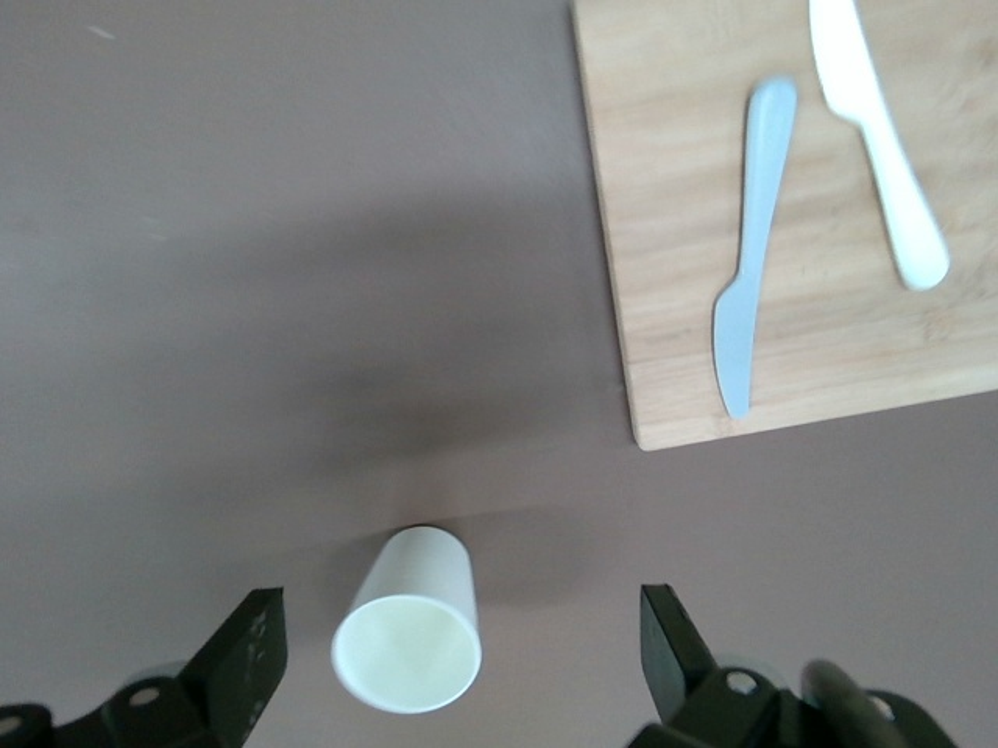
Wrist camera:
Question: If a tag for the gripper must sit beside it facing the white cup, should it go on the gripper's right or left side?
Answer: Left.

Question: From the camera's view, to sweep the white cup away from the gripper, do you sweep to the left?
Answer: Yes.

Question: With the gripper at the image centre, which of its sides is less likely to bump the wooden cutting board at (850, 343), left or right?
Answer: Left.

